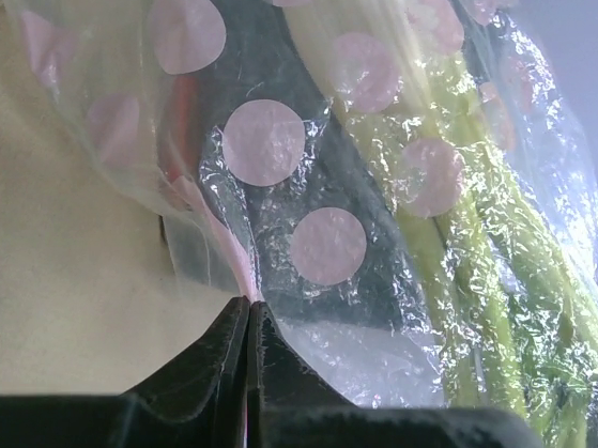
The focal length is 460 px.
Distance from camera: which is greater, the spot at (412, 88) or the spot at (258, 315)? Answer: The spot at (412, 88)
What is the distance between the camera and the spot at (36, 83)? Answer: About 189 millimetres
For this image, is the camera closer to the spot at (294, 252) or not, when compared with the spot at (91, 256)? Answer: Yes
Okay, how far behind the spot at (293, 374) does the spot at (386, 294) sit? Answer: About 74 millimetres
